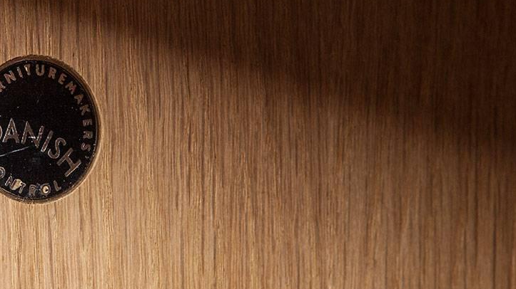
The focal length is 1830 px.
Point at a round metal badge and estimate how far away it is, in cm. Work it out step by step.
Location: (34, 129)
Edges: (31, 55), (38, 201)
Size in pixels = √((38 - 31)² + (201 - 55)²) = 146 px
Physical size ≈ 2.0 cm
Depth = focal length × physical size / size in pixels = 1830 × 2.0 / 146 = 25.1 cm
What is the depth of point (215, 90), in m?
0.265
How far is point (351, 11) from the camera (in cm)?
27.8
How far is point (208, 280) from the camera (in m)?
0.263
